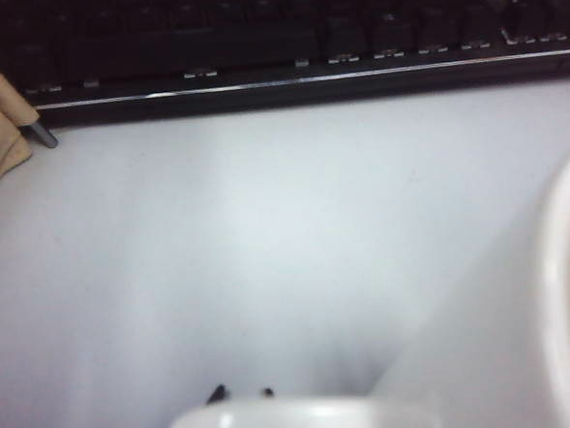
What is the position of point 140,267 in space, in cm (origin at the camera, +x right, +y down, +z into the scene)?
(-5.7, 2.1, 17.5)

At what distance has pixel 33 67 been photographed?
0.200 meters

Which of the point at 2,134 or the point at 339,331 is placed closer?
the point at 339,331

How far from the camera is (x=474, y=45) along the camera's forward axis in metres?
0.232

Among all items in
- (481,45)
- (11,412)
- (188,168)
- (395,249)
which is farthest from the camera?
(481,45)

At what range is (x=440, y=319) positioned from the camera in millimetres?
168

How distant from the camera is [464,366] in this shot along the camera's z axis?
16.1cm

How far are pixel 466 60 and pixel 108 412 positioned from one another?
22.9 centimetres

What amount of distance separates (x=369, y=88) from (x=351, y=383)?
15.6 cm

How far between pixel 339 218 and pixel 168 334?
8.5 centimetres

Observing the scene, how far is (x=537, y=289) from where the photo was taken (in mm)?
181

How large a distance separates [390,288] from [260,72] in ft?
0.397

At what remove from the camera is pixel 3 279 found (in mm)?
170

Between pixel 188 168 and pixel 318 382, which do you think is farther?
pixel 188 168

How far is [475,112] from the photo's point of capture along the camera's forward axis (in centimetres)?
23.8

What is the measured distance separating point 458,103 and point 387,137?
5.1 centimetres

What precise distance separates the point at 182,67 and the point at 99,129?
0.052 m

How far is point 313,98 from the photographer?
23.8cm

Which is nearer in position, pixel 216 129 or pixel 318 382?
pixel 318 382

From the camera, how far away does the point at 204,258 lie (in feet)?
0.587

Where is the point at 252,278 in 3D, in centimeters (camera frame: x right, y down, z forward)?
(-1.3, 2.6, 17.4)

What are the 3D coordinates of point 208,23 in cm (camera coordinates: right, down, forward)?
(-3.7, -9.1, 21.3)

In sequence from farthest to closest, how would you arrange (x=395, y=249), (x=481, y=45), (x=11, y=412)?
(x=481, y=45) → (x=395, y=249) → (x=11, y=412)
